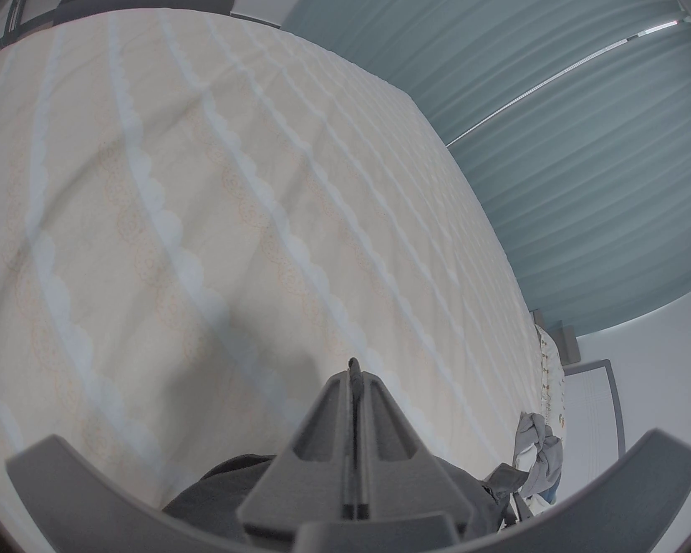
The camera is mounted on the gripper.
What's the depth of the point at [195, 92] in this frame? Answer: 5.5 inches
Looking at this photo, what's the depth of the point at [203, 304]? Answer: 4.5 inches
How far does the point at [173, 169] lie from the point of view of this shot? Answer: 4.6 inches
Quick one: the point at [278, 71] or the point at [542, 266], which is farther out from the camera? Answer: The point at [542, 266]
Say whether the point at [210, 433] is located less than 7 inches from the camera that shot this. Yes or no? Answer: Yes
I want to know how far the point at [325, 257] is from the camera. Answer: 7.2 inches
how far is the point at [203, 304] from the point at [195, 92] in real life Answer: 8.0 inches
The point at [173, 169] to the point at [210, 433], how far? Answer: 6.6 inches
